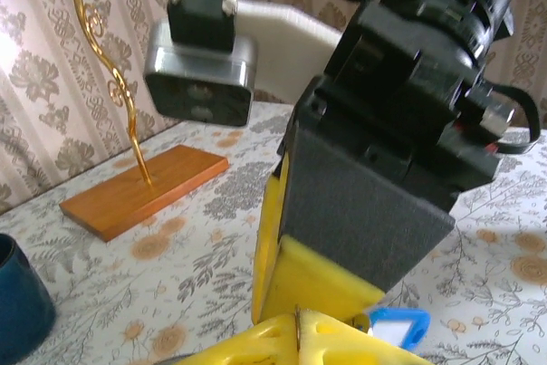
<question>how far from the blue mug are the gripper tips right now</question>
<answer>The Euclidean distance from the gripper fingertips to the blue mug is 305 mm.</answer>
